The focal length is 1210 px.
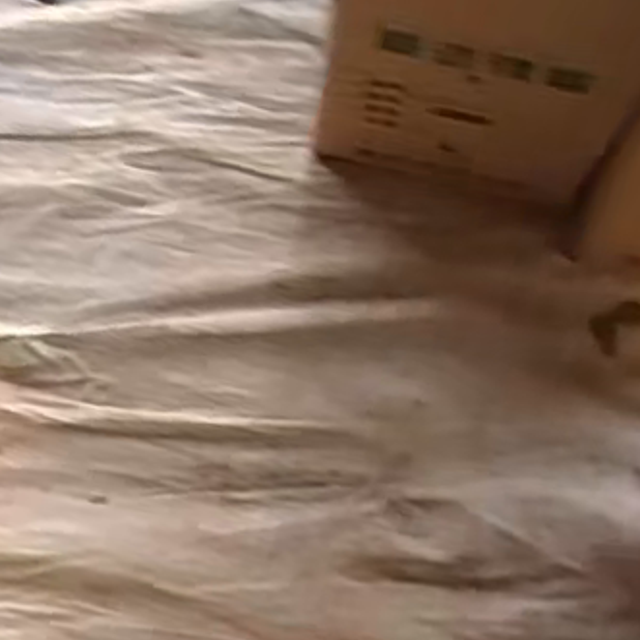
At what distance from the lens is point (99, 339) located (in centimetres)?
146.4

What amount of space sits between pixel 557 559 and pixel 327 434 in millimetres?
293

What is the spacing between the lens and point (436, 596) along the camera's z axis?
139.6cm

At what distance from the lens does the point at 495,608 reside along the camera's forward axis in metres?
1.402

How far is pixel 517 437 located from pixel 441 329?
15.5 cm

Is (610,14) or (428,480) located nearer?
(610,14)

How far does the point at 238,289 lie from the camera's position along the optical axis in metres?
1.501

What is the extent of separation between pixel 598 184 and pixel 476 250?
19.5 cm

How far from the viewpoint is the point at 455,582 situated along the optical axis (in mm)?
1400

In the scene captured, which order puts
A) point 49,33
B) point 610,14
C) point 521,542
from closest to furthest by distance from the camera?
point 610,14, point 521,542, point 49,33

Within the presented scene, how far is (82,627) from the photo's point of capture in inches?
54.14

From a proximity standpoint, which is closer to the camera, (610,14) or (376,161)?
(610,14)

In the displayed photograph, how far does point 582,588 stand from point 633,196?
0.441m

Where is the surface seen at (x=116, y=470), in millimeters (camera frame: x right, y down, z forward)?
(-236, 171, 1436)

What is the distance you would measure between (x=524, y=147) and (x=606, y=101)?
16.4cm

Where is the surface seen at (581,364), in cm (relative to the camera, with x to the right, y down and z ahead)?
(31.7, 5.1, 150.2)

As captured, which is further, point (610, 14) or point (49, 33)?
point (49, 33)

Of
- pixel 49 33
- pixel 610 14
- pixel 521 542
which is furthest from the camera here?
pixel 49 33

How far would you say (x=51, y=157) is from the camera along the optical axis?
154.0cm

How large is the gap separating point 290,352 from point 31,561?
375 mm

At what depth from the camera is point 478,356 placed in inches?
58.97

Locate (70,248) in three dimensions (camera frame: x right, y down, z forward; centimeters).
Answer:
(-31.0, -9.0, 150.0)

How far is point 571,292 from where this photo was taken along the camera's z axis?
4.996 ft
